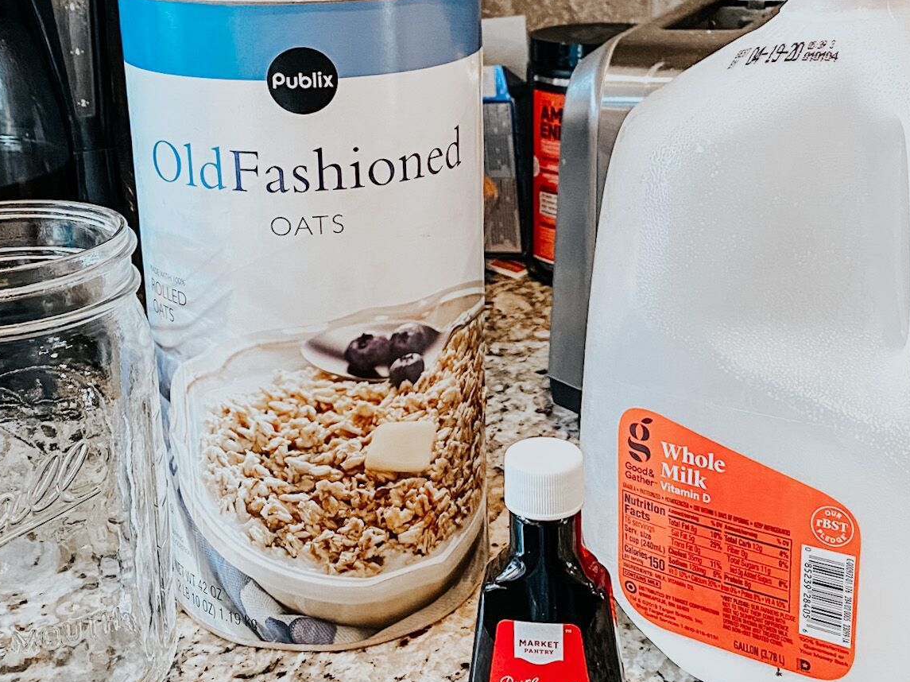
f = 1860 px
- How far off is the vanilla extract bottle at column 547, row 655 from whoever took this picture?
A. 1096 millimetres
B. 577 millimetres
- B.
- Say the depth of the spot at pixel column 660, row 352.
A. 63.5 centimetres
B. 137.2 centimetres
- A.
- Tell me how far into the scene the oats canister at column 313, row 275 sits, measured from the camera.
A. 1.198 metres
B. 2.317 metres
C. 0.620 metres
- C.
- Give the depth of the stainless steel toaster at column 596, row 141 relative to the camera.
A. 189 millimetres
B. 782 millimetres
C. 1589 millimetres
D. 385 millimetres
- B.
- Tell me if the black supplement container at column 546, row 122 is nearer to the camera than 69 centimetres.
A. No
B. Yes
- A.
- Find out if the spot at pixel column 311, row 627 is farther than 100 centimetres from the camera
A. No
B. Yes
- A.
